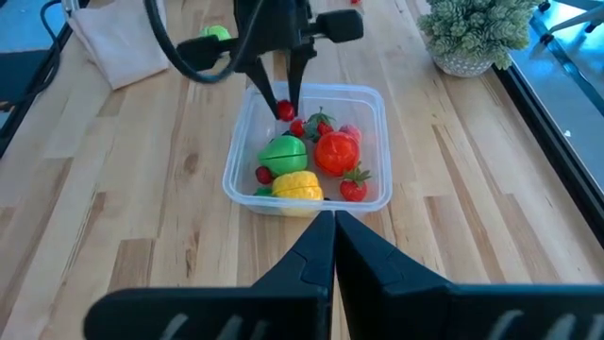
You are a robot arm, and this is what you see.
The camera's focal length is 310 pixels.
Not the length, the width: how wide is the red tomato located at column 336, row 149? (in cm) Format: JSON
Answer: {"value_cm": 5.3}
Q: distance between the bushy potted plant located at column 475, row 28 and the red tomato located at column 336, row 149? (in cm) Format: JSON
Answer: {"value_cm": 25.2}
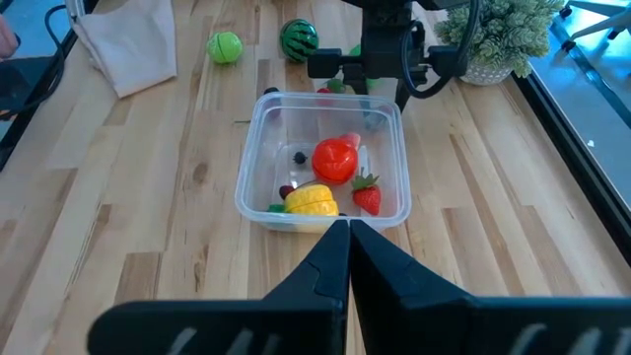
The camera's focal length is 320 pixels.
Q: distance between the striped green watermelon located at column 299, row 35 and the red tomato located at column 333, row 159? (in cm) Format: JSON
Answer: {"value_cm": 22.9}
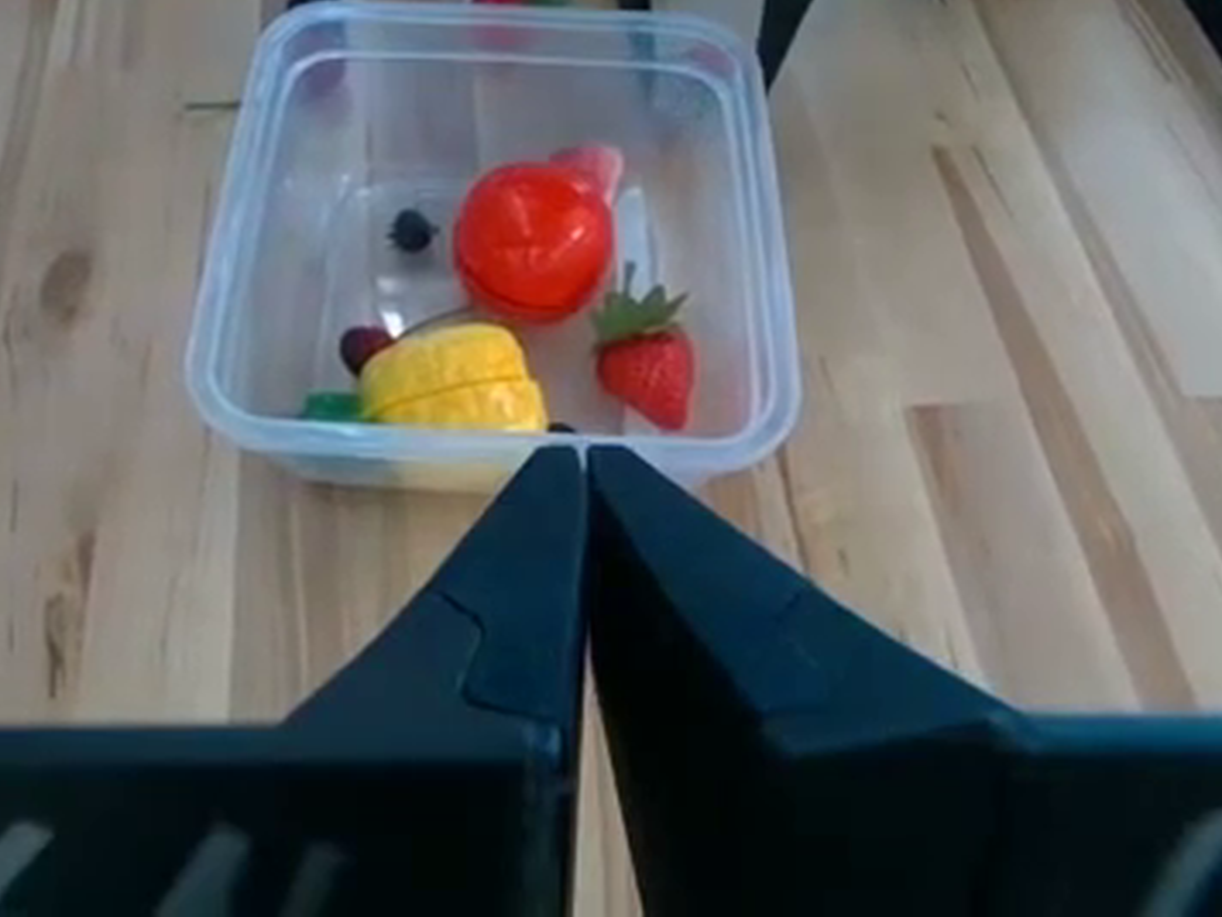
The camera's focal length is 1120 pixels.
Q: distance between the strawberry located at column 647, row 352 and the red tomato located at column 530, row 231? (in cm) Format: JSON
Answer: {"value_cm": 5.4}
